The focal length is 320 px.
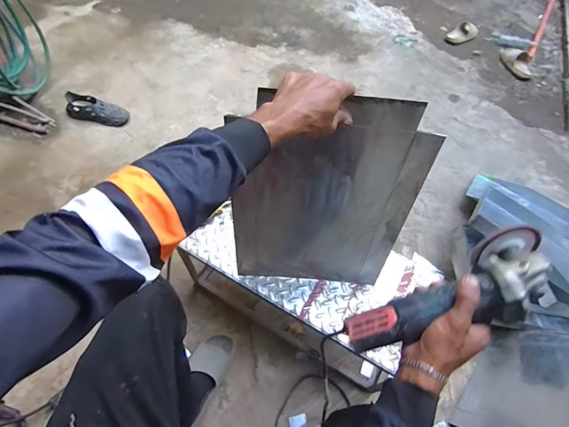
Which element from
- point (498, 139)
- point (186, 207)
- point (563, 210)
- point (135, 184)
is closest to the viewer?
point (135, 184)

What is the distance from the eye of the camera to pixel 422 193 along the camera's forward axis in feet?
4.508

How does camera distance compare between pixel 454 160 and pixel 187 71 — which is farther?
pixel 187 71

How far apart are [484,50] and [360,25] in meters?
0.814

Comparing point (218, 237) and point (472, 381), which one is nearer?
point (218, 237)

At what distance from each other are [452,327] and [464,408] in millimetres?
831

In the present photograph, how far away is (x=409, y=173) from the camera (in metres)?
0.566

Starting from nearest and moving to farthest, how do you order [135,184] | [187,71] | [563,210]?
[135,184] < [563,210] < [187,71]

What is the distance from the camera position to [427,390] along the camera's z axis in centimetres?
35.0

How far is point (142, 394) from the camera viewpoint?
478 millimetres

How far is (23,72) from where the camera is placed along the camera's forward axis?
60.17 inches

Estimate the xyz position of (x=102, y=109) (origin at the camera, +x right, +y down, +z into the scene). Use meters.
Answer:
(-0.829, -0.471, 1.494)

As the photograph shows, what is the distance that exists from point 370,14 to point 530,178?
1547 millimetres

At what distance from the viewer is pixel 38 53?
1.741 meters

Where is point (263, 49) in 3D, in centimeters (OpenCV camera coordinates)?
(-12.7, -99.1, 195.8)

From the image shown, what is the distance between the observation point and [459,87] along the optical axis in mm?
1818

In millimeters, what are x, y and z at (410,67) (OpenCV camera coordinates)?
(742, -857, 1871)

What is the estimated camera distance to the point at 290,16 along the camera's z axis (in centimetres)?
220.9

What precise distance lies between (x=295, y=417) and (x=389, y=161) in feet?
2.604

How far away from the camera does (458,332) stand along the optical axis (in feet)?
1.166

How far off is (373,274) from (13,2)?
229.5cm

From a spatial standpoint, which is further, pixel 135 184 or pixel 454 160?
pixel 454 160

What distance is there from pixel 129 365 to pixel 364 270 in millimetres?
537
